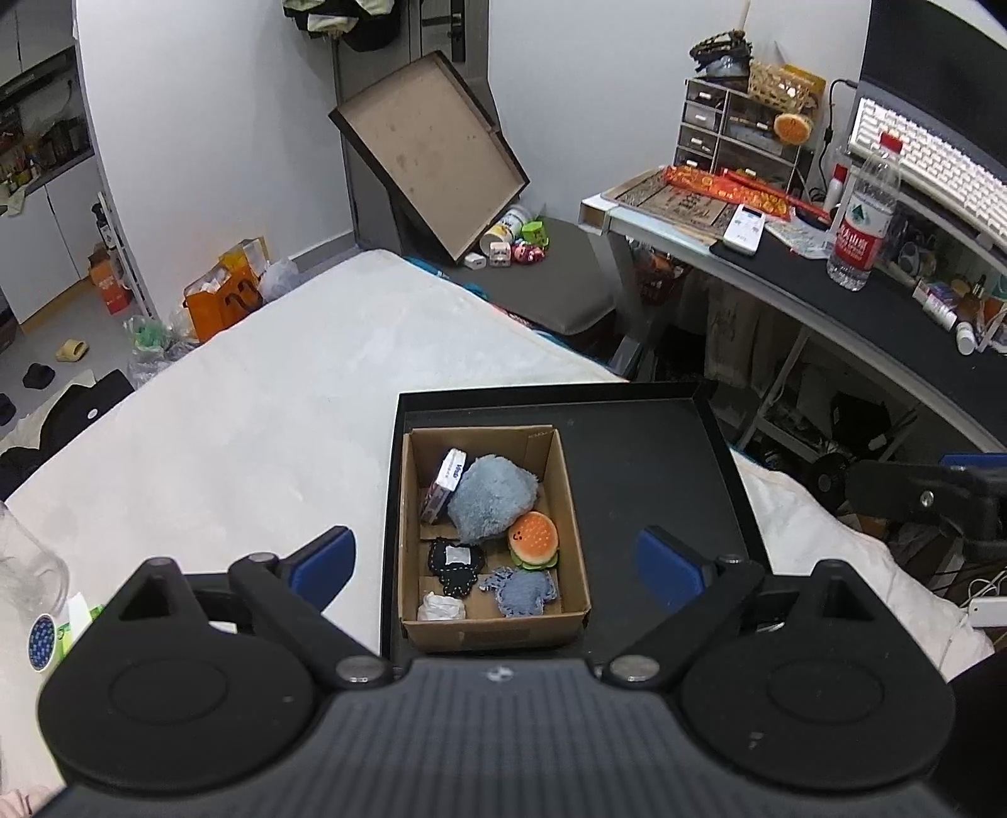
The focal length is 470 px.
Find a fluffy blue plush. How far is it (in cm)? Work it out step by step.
Position in the image: (495, 493)
Edge pixels: (467, 543), (513, 464)
Size in the image = √((513 − 467)² + (543 − 464)²) = 91 px
Actual size ≈ 8.8 cm
Depth = focal length × actual size ÷ size in the image = 470 × 8.8 ÷ 91 = 45.5 cm
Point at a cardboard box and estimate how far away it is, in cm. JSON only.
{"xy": [533, 447], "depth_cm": 47.3}
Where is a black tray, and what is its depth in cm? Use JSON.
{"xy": [648, 458], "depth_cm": 55.1}
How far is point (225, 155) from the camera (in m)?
1.188
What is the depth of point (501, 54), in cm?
90.5
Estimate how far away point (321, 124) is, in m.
1.388
